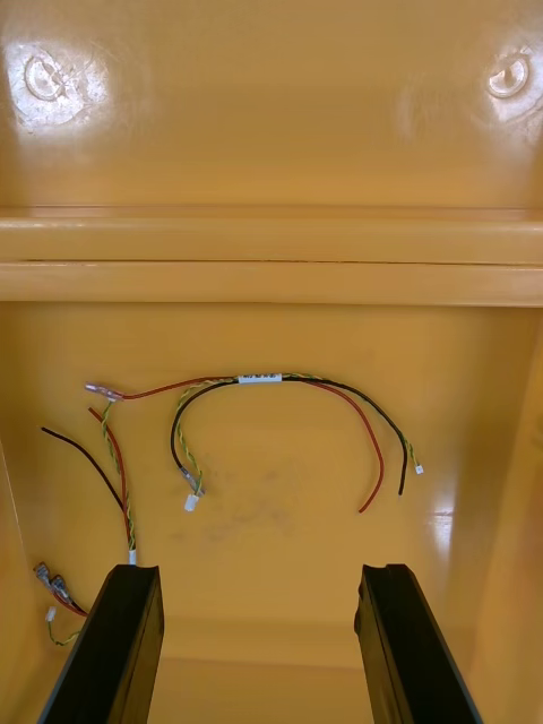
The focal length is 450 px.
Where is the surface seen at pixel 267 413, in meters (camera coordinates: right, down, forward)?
(0.003, 0.029, 0.253)

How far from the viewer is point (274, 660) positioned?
1.028 feet

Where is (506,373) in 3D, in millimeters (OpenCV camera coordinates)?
(133, 7, 241)

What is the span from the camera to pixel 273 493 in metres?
0.270

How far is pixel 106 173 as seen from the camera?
0.711ft

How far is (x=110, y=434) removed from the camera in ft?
0.856

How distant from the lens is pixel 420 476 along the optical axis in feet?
0.864

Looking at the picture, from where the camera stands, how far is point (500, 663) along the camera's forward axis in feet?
0.892

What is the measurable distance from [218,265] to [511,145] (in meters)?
0.153

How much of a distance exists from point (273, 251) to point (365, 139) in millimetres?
90

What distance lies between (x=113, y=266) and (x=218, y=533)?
0.186 meters

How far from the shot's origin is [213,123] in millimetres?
208

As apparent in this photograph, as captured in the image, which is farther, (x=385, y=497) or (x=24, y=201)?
(x=385, y=497)

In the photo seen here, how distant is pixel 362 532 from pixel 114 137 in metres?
0.260

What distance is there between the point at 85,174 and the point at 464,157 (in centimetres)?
18.2

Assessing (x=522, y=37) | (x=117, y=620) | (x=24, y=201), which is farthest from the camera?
(x=24, y=201)

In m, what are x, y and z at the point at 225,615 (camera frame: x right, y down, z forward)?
(-0.025, 0.174, 0.302)

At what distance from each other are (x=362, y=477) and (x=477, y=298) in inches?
5.46

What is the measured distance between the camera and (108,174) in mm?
217

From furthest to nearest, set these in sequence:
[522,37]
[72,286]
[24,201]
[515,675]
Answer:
[515,675]
[24,201]
[522,37]
[72,286]

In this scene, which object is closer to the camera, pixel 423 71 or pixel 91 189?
pixel 423 71

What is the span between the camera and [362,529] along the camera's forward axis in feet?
0.908

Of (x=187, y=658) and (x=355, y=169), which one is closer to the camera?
(x=355, y=169)
